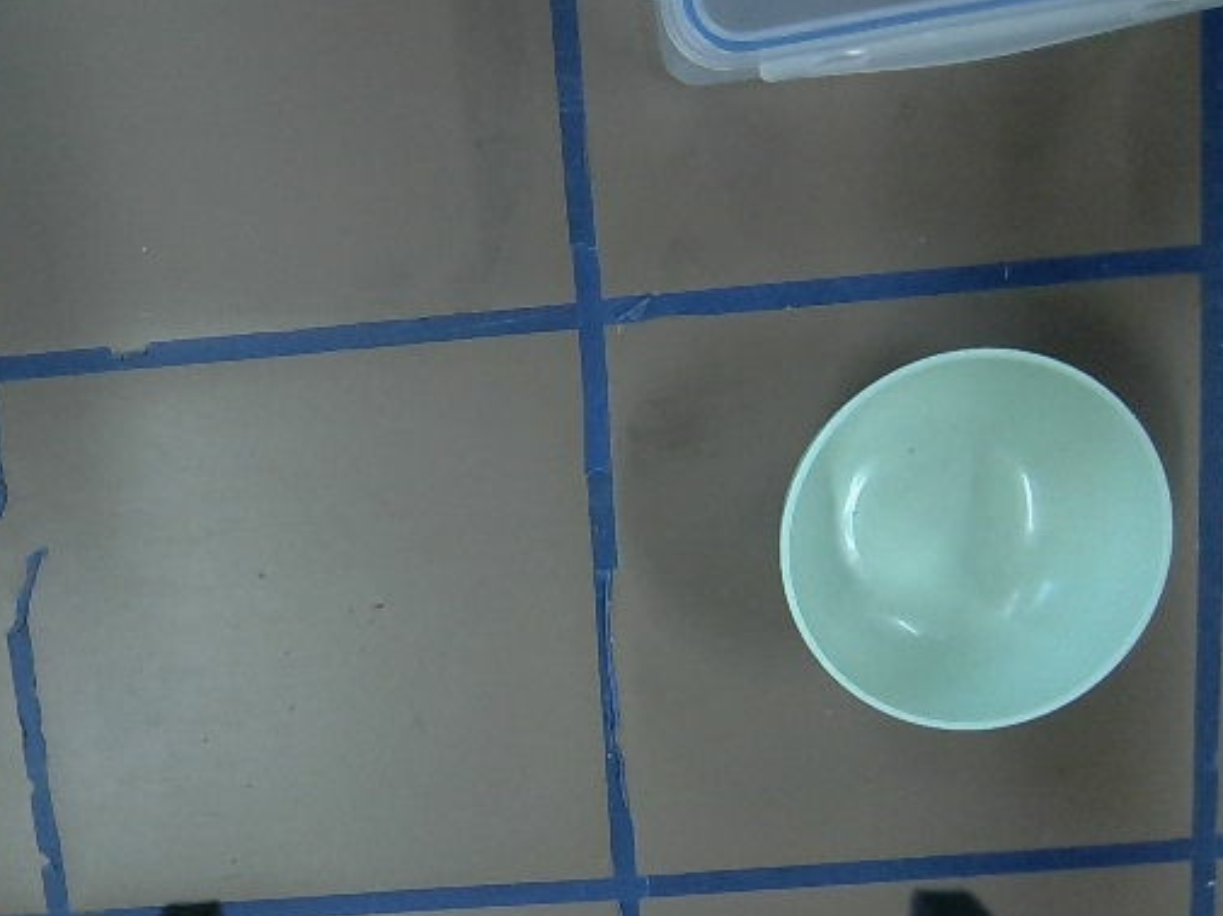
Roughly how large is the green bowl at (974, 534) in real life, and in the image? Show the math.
Physical size ≈ 13.3 cm
Opposite edges: (781, 539), (1170, 539)
Apparent size = 1170 - 781 = 389 px
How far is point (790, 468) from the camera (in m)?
0.448
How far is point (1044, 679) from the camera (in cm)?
41.1
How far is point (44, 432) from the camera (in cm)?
45.8
